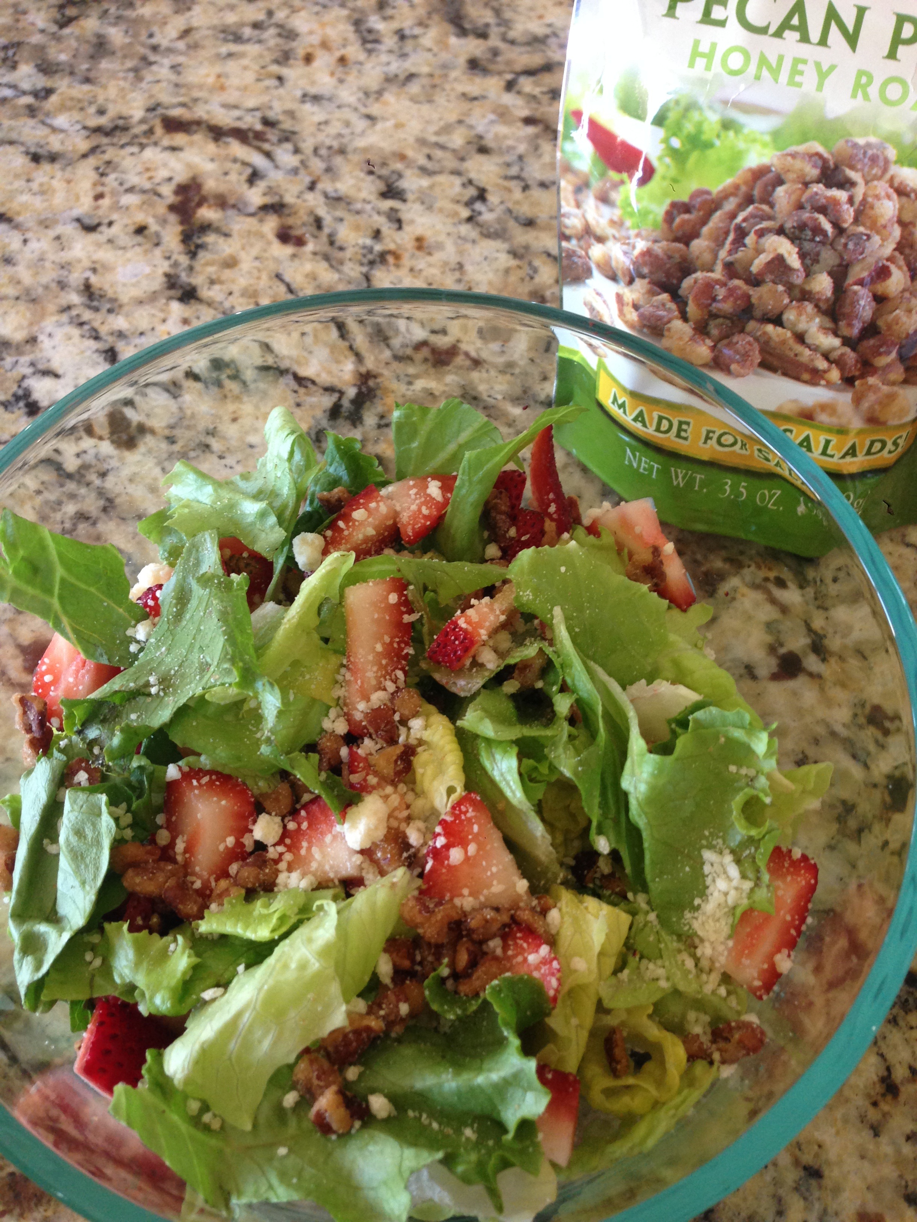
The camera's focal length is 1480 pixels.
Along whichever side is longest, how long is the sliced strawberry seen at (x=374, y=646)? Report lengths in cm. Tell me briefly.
It's about 3.7 centimetres long.

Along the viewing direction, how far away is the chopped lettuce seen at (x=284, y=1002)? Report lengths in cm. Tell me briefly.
Close to 29.9 centimetres.

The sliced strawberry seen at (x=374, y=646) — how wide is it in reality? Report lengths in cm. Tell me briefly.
The sliced strawberry seen at (x=374, y=646): about 1.4 centimetres.

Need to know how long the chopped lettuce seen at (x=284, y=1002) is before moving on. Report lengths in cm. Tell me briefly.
Looks like 6.2 centimetres.

